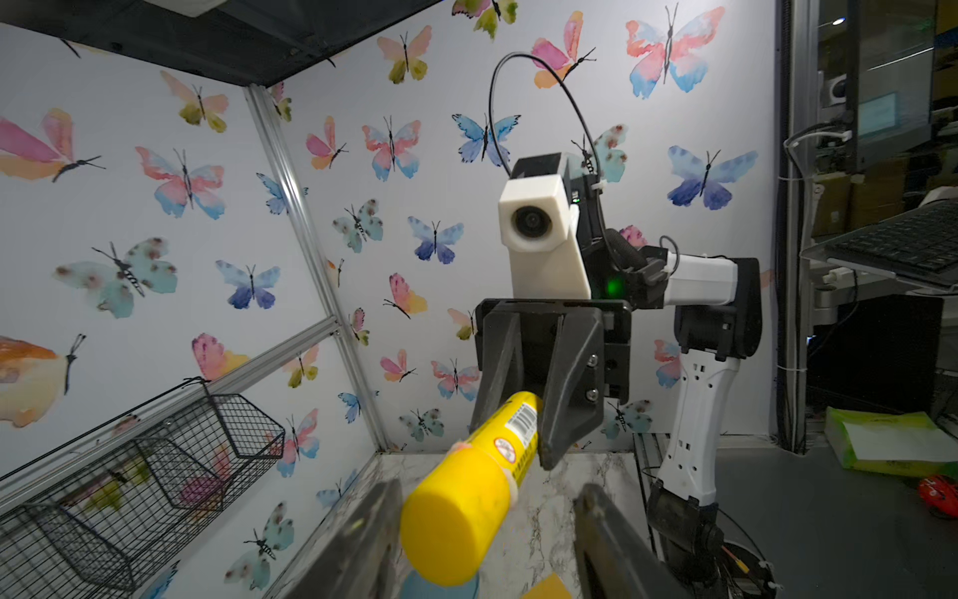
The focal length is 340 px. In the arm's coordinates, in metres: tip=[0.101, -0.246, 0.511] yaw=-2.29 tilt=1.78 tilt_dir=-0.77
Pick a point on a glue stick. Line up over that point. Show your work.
Glue stick: pixel (457, 506)
Spot straight below the gripper: (484, 495)
Error right in the image ≈ -0.006 m
Error up in the image ≈ -0.010 m
Image right, in the arm's axes = (cos(yaw), sin(yaw)) = (cos(-2.29), sin(-2.29)) = (-0.659, -0.752)
Image up, in the arm's axes = (-sin(yaw), cos(yaw)) = (0.752, -0.659)
Move = error right × image right + error up × image up = -0.006 × (-0.659, -0.752) + (-0.010) × (0.752, -0.659) = (-0.004, 0.011) m
Target = tip + move = (0.101, -0.246) + (-0.004, 0.011) = (0.097, -0.235) m
Distance to move = √((-0.004)² + 0.011²) = 0.012 m
Lined up before moving (within 0.02 m)? 0.012 < 0.02, so yes
